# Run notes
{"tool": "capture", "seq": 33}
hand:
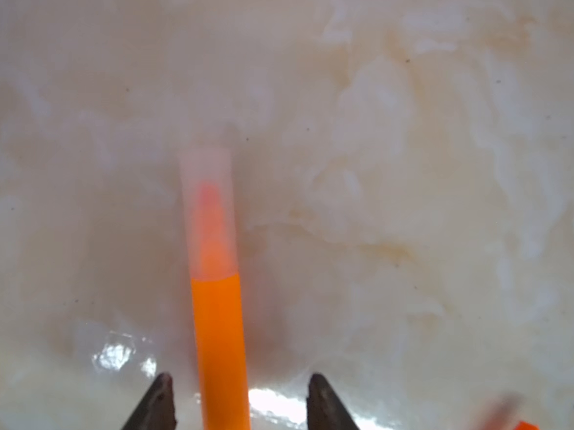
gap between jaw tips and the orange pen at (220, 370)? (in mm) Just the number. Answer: 8
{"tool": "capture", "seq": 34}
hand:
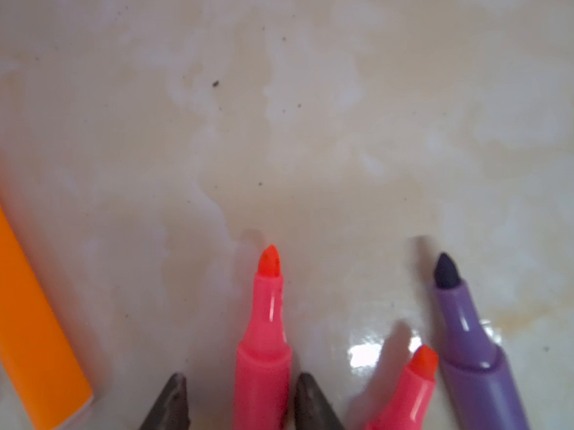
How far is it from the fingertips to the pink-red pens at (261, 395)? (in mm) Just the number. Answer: 11
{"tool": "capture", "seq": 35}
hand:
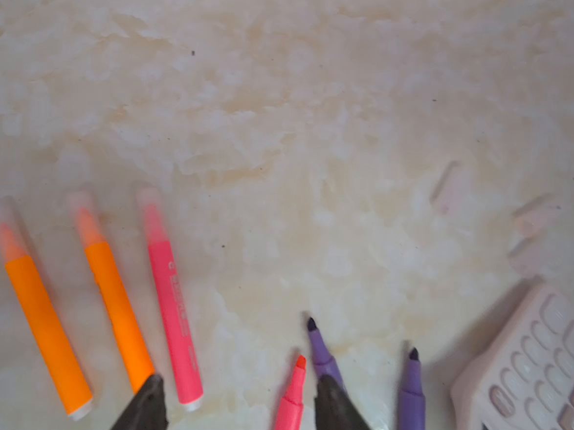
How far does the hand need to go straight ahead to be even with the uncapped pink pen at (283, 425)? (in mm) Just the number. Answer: 63
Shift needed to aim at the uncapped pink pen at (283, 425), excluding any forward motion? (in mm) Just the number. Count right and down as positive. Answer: [+30, +117]
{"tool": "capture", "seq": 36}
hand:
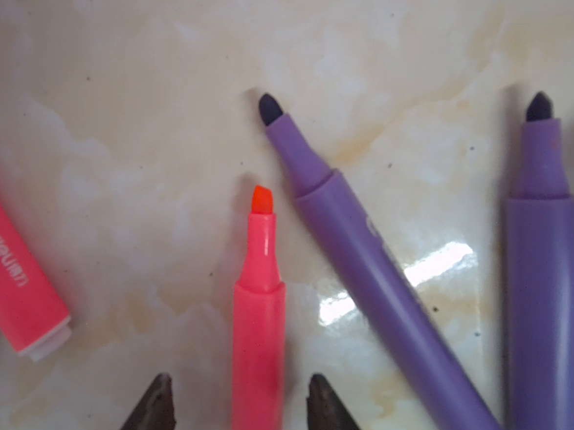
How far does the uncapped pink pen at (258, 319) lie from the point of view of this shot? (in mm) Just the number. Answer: 90
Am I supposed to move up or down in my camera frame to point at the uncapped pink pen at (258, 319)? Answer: up
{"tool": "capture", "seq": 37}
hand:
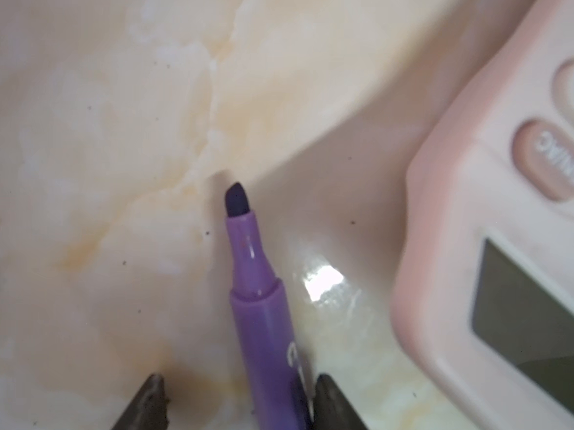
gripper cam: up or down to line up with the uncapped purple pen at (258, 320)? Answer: up
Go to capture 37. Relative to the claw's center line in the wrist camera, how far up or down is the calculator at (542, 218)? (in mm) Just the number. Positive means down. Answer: -55
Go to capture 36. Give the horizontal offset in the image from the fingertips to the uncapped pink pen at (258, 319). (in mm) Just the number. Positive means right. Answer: +6
